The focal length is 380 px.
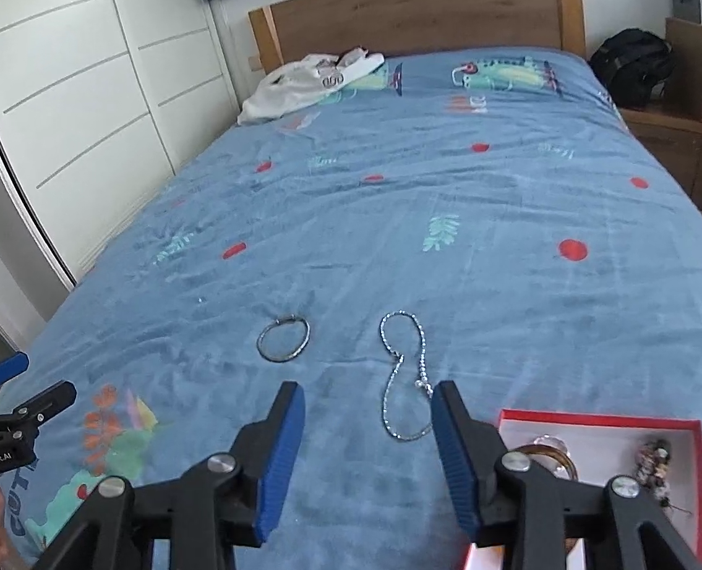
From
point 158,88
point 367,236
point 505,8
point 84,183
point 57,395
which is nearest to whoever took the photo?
point 57,395

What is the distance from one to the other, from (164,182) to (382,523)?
1.622 metres

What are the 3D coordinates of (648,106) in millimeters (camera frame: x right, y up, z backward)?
(1230, 759, -1088)

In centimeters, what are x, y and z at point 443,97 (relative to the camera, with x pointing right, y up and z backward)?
(29.6, 61.3, -110.4)

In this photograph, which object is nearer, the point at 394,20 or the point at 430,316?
the point at 430,316

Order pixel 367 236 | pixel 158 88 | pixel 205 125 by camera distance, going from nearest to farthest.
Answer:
pixel 367 236 < pixel 158 88 < pixel 205 125

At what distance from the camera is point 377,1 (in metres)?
1.366

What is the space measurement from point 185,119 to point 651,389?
1.921 metres

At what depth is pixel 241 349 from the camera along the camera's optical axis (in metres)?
0.471

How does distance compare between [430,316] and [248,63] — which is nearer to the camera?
[430,316]

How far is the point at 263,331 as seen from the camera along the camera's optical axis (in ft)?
1.589

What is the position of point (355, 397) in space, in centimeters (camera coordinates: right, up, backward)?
(0.5, -11.6, -37.8)

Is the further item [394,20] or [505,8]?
[394,20]

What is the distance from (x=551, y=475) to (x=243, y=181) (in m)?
0.935

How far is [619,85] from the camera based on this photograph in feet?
3.519

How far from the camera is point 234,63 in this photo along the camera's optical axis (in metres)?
1.798

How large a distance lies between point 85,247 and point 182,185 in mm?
485

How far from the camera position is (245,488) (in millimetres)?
71

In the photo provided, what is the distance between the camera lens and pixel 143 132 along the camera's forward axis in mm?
1335

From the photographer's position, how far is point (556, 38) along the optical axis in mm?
1215

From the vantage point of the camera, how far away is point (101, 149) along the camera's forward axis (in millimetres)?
1143

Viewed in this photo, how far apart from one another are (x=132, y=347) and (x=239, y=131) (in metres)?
1.064

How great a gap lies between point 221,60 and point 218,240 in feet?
5.389
